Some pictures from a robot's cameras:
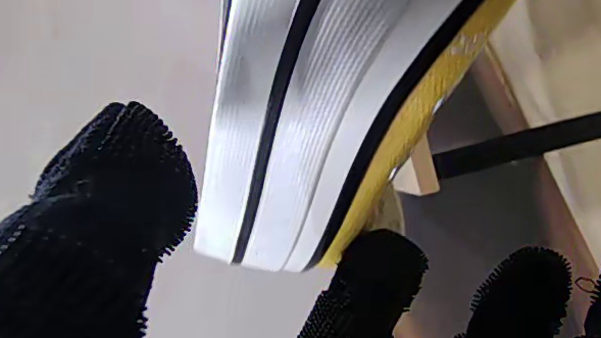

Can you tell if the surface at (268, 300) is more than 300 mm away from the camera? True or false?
True.
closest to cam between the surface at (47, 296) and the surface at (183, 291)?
Looks like the surface at (47, 296).
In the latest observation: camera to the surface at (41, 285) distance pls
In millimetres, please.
65 mm from the camera.
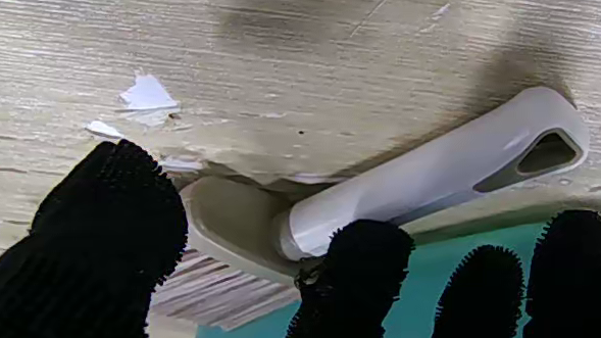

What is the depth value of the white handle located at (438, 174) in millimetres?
It's roughly 140 mm from the lens.
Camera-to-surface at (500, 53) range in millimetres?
Depth: 118 mm.
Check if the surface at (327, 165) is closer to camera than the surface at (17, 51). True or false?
False.
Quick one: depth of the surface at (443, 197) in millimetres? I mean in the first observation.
I'd estimate 509 mm.
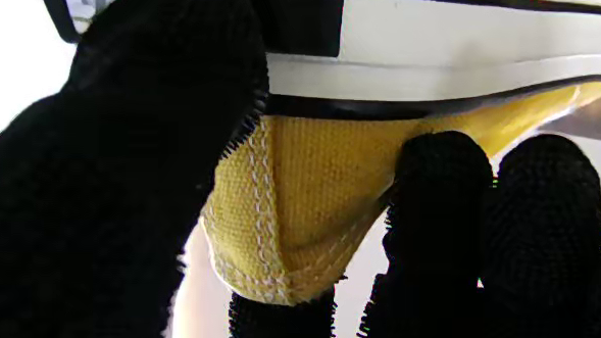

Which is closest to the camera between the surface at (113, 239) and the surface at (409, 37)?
The surface at (113, 239), it seems.
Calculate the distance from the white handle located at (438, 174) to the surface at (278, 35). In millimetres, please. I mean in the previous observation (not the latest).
53 mm
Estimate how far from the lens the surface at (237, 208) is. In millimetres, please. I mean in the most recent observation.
Maybe 114 mm.
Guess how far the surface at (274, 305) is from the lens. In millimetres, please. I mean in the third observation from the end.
The depth is 499 mm.
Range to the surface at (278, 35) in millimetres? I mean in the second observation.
Approximately 123 mm.
